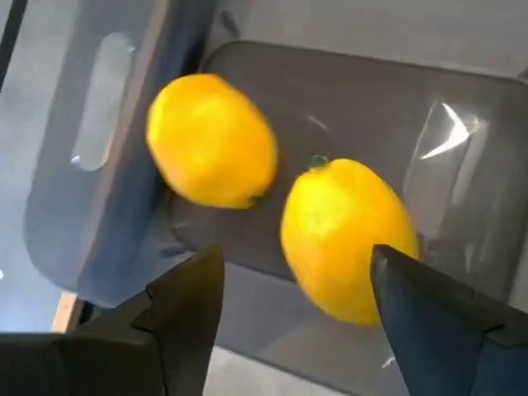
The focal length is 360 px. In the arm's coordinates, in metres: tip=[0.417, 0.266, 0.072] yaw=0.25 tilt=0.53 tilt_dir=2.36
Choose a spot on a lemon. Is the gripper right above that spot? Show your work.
Lemon: pixel (212, 144)
Going straight down, the gripper lands at: (315, 259)
Offset right in the image ~ -0.040 m
Offset up in the image ~ 0.045 m
Image right, in the arm's axes = (cos(yaw), sin(yaw)) = (cos(0.25), sin(0.25)) = (0.969, 0.247)
Image up, in the arm's axes = (-sin(yaw), cos(yaw)) = (-0.247, 0.969)
Move = offset right * image right + offset up * image up = -0.040 * (0.969, 0.247) + 0.045 * (-0.247, 0.969) = (-0.050, 0.034) m
New position = tip + move = (0.417, 0.266) + (-0.050, 0.034) = (0.367, 0.300) m
Distance to move = sqrt((-0.050)**2 + 0.034**2) = 0.060 m
Lined up (within 0.02 m)? 0.060 >= 0.02, so no
